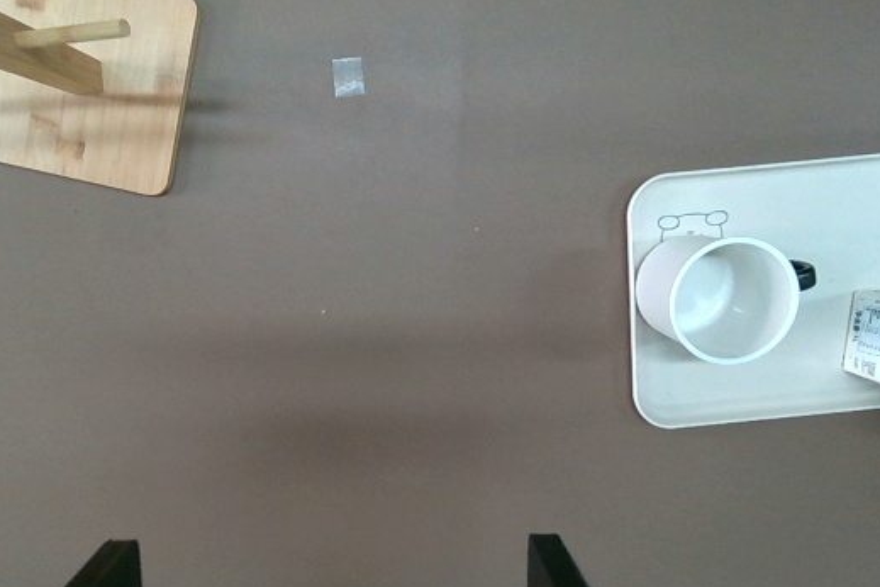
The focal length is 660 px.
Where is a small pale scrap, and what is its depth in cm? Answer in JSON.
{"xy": [346, 68], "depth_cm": 52.9}
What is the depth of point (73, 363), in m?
0.565
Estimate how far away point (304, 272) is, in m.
0.555
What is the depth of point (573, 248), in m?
0.554
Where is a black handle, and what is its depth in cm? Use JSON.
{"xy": [806, 272], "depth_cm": 49.7}
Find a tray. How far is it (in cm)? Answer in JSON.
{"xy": [836, 212], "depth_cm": 55.1}
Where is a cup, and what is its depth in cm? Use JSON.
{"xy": [719, 296], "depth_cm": 56.2}
